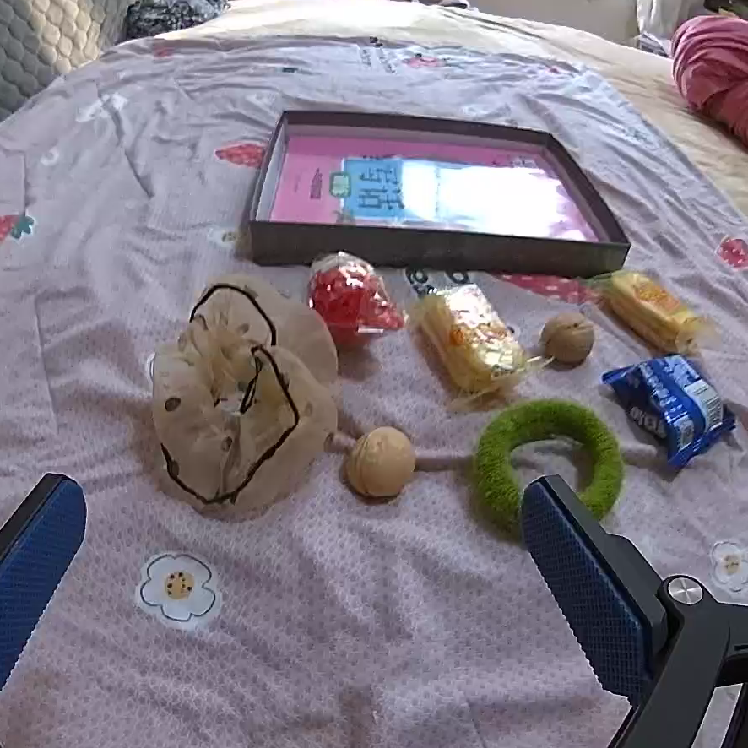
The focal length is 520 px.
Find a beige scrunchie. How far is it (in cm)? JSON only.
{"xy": [241, 399], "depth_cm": 24.0}
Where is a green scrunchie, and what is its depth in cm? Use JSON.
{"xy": [547, 462], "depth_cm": 23.5}
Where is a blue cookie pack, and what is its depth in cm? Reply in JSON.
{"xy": [671, 408], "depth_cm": 23.3}
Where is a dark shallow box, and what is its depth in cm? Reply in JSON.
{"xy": [434, 257], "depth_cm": 37.5}
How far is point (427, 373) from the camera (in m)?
0.293
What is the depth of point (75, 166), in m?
0.497
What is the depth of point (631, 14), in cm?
218.2
